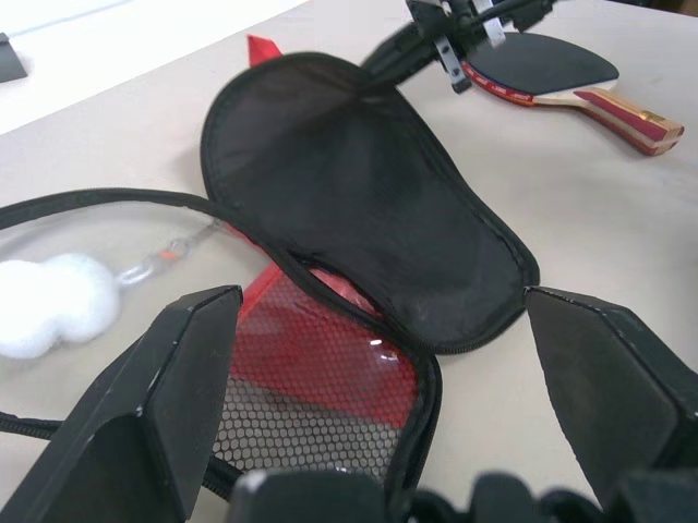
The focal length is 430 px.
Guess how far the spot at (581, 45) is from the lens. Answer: 19.4 inches
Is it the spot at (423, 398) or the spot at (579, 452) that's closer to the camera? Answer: The spot at (579, 452)
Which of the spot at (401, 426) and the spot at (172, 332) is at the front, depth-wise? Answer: The spot at (172, 332)
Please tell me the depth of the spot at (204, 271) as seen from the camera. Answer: 10.0 inches
